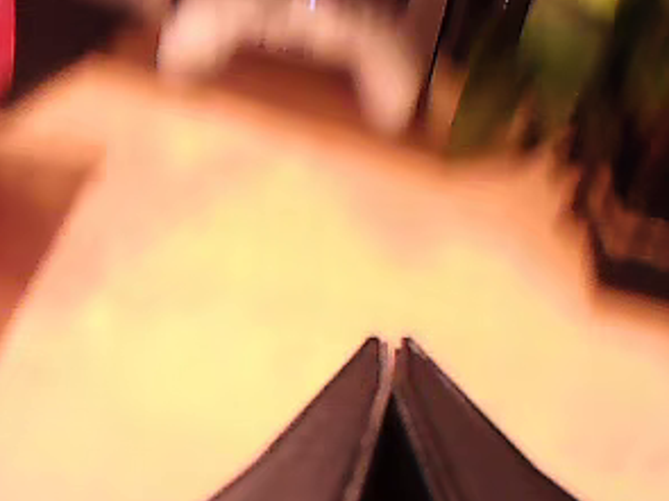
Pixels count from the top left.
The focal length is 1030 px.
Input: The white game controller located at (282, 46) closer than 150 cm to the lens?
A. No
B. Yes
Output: B.
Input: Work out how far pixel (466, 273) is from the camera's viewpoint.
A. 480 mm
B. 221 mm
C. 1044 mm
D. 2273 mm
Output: A.
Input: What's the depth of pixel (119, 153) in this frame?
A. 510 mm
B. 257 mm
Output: A.
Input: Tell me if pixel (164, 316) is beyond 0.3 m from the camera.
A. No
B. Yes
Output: B.
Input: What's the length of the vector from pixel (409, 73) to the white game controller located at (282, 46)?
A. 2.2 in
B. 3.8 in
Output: B.
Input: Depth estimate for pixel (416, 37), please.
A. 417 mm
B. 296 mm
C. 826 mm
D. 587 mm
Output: D.
